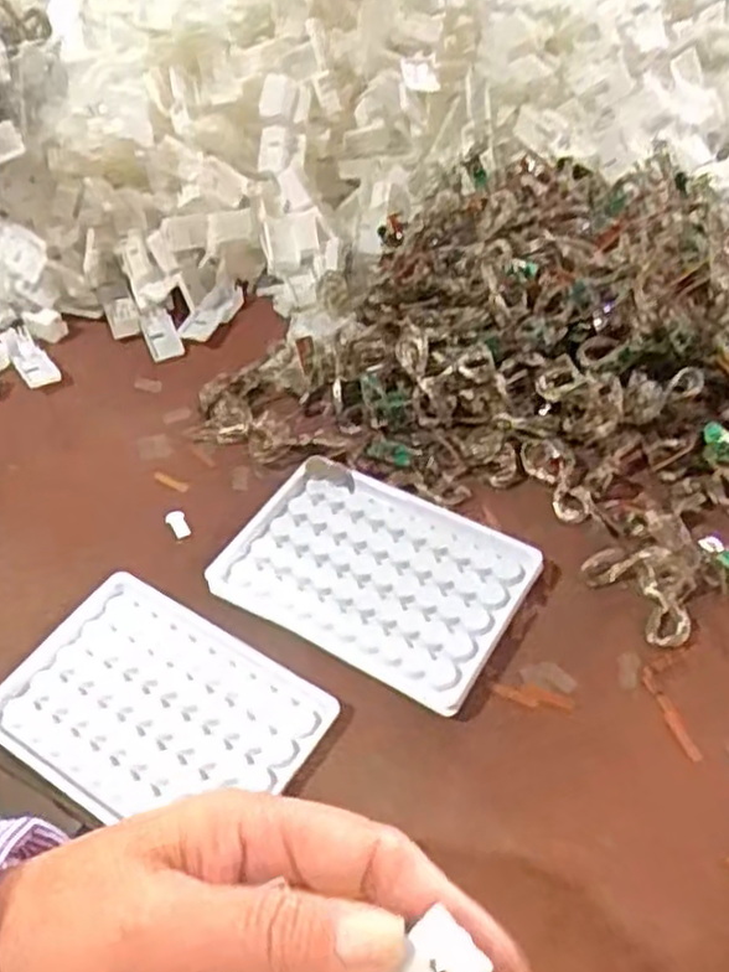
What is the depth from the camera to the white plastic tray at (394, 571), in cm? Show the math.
Edge pixels: (259, 510), (500, 640)
Physical span across the line of sight ≈ 12.9 cm
Apparent span = sqrt((500 - 259)^2 + (640 - 510)^2) = 274 px
Focal length ≈ 860 px
Distance from the camera = focal length * physical span / apparent span = 860 * 12.9 / 274 = 40.5 cm
